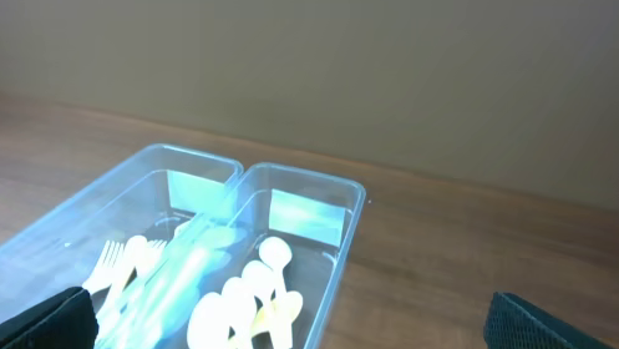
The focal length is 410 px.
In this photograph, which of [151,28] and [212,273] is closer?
[212,273]

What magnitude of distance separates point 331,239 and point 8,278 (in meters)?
0.32

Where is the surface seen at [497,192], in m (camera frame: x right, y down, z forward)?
(0.280, 0.026, 0.616)

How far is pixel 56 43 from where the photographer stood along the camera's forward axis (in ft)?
2.42

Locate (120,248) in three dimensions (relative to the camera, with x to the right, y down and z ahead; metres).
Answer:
(-0.220, 0.086, 0.461)

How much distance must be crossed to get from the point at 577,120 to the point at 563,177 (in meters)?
0.09

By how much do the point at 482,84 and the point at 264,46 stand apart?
0.32 meters

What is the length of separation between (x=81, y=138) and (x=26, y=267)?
0.38 m

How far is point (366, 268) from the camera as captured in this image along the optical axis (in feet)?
1.53

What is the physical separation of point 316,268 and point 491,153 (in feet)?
1.06

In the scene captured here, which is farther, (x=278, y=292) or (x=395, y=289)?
(x=395, y=289)

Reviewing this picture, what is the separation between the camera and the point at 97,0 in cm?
66.1

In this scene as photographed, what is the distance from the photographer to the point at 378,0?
535 millimetres

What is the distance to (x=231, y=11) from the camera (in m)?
0.60

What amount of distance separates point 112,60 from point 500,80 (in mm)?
645

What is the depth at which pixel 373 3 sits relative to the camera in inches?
21.21

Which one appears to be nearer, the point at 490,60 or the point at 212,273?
the point at 212,273

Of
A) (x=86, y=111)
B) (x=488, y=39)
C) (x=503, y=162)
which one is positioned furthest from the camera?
(x=86, y=111)

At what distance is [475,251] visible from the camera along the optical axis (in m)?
0.50

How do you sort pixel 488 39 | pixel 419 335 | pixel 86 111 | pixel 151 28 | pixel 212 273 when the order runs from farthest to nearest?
pixel 86 111, pixel 151 28, pixel 488 39, pixel 212 273, pixel 419 335

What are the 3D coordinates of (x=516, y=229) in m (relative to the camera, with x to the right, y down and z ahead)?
(0.271, 0.072, 0.544)

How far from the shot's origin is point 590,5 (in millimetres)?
473

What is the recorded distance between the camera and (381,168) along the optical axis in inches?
25.77
